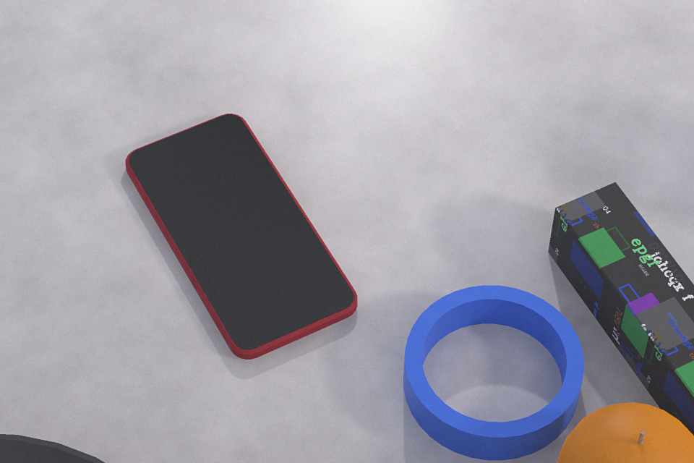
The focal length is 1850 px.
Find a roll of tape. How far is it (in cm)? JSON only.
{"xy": [503, 312], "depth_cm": 100.1}
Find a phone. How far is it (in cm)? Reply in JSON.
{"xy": [241, 236], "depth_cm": 103.5}
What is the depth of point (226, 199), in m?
1.050
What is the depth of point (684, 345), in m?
0.953
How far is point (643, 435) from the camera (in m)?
0.882
